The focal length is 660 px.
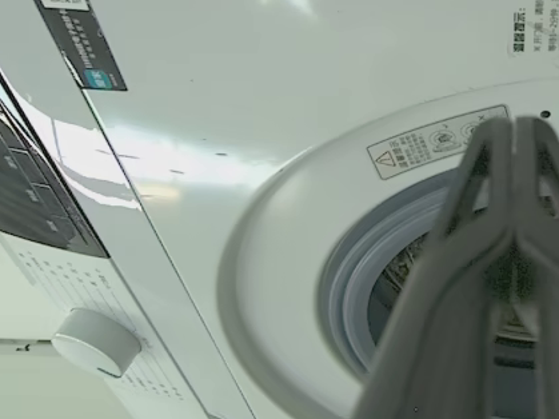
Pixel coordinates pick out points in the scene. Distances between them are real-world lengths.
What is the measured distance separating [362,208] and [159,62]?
140 mm

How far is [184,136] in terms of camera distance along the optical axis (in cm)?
35.9

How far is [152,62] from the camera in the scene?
0.326 m

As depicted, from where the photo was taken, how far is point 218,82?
32.4cm

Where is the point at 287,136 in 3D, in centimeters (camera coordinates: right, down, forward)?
(0.3, -3.6, 34.0)

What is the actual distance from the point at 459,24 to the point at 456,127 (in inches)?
3.01

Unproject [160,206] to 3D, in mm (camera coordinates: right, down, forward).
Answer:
(-62, -4, 407)

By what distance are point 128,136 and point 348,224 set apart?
12.8 centimetres

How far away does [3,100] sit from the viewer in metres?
0.378

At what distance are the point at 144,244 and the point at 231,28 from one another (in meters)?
0.179

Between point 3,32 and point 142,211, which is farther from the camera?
point 142,211

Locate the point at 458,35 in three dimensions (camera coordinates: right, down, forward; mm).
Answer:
(72, -73, 269)

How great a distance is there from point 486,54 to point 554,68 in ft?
0.102

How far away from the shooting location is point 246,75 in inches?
12.48

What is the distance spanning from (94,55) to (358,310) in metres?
0.237

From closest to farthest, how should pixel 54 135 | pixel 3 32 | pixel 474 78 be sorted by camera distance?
pixel 474 78 → pixel 3 32 → pixel 54 135

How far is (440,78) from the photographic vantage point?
28.8 centimetres

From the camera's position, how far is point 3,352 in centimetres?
171.3

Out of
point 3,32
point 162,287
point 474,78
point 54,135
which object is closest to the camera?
point 474,78

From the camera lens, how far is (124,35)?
1.044 ft

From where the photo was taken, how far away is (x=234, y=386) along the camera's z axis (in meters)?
0.555
